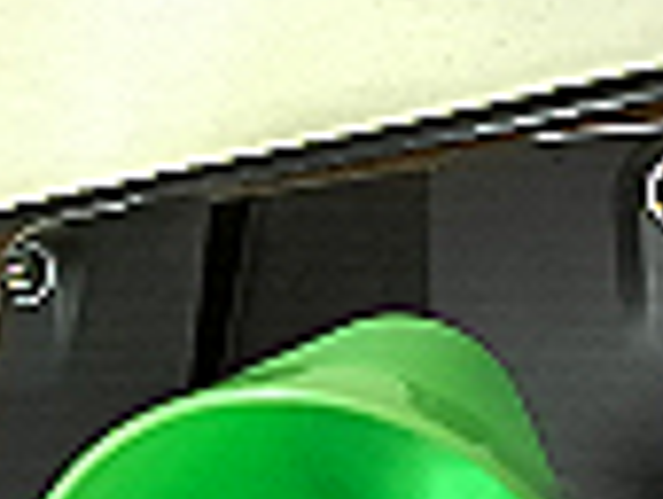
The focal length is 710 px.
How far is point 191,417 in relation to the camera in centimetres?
13.5

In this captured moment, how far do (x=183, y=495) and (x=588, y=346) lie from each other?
0.325 metres

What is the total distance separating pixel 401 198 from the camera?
1.830 ft

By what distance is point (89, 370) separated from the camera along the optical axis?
61.8cm

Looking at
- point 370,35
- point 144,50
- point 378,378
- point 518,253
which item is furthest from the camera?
point 144,50

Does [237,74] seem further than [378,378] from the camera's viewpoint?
Yes

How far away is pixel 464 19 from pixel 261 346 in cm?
46.5

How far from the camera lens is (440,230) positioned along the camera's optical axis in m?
0.487

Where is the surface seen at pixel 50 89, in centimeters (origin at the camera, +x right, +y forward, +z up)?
(-39.8, 109.8, 23.2)

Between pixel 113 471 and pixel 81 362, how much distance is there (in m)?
0.517

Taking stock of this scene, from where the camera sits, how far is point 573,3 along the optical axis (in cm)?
74.1

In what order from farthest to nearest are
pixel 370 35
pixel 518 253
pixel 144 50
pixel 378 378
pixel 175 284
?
pixel 144 50, pixel 370 35, pixel 175 284, pixel 518 253, pixel 378 378

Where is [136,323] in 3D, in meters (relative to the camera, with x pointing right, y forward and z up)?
(-0.155, 0.606, -0.060)

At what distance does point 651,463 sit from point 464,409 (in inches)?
12.57

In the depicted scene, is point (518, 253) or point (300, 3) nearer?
point (518, 253)

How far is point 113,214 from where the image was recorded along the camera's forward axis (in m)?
0.653

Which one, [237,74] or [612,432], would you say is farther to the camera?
[237,74]

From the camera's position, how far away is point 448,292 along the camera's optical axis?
47.2 cm

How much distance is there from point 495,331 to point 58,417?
1.245 feet

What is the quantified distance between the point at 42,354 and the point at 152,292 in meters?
0.120

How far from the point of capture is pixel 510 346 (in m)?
0.442

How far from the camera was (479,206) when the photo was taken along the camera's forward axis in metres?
0.478

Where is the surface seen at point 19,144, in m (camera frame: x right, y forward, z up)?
(-0.447, 1.116, 0.154)
